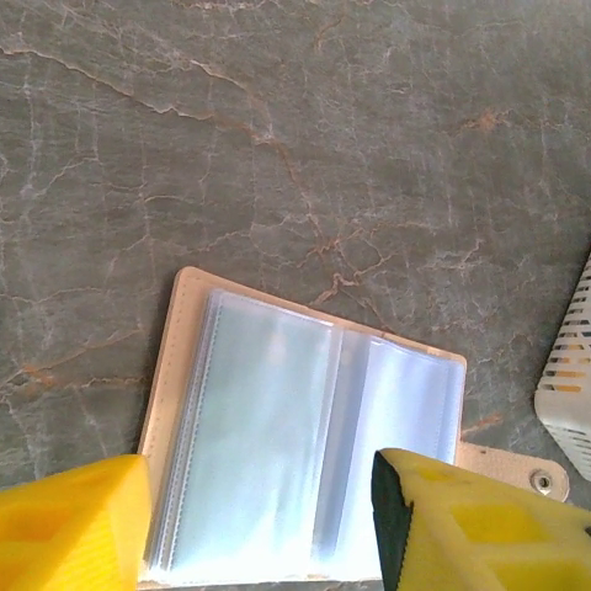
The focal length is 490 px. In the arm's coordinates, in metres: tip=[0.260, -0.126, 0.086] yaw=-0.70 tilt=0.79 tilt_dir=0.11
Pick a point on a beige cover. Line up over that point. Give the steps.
Beige cover: at (514, 468)
Going straight down, the gripper lands at: (127, 422)
Error right in the picture ≈ 0.214 m
Error up in the picture ≈ -0.046 m
Picture right, in the arm's axes = (cos(yaw), sin(yaw)) = (cos(-0.70), sin(-0.70)) = (0.765, -0.644)
Picture up, in the arm's axes = (-sin(yaw), cos(yaw)) = (0.644, 0.765)
Move = error right * picture right + error up * picture up = 0.214 * (0.765, -0.644) + (-0.046) * (0.644, 0.765) = (0.134, -0.173) m
Goal = tip + move = (0.260, -0.126) + (0.134, -0.173) = (0.394, -0.299) m
Distance to move = sqrt(0.134^2 + (-0.173)^2) = 0.219 m
Lined up before moving (within 0.02 m)? 0.219 >= 0.02, so no
